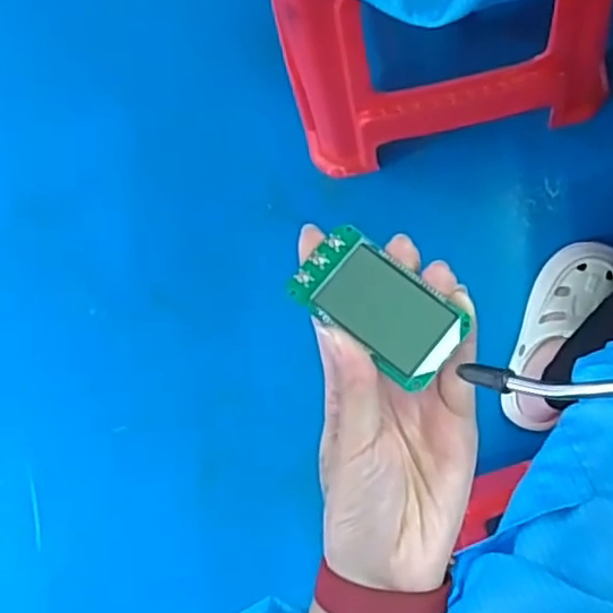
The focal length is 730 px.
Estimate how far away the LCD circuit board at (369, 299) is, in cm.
30.6
